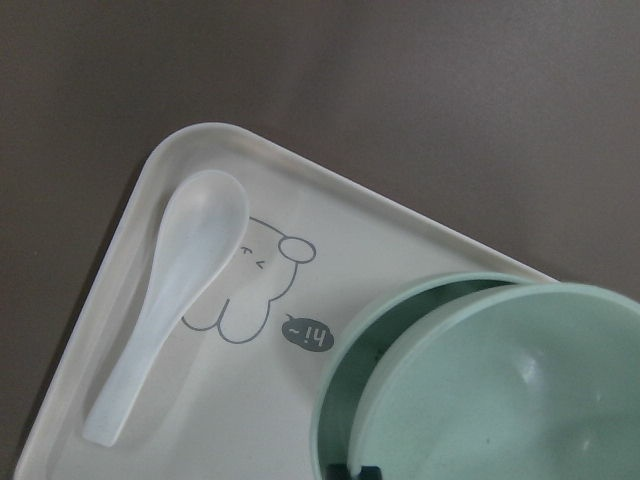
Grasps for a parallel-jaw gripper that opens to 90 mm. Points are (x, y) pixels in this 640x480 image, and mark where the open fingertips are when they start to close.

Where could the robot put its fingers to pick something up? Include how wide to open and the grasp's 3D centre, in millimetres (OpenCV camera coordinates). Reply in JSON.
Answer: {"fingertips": [[122, 292], [208, 325]], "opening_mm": 43, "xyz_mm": [-74, 32, 223]}

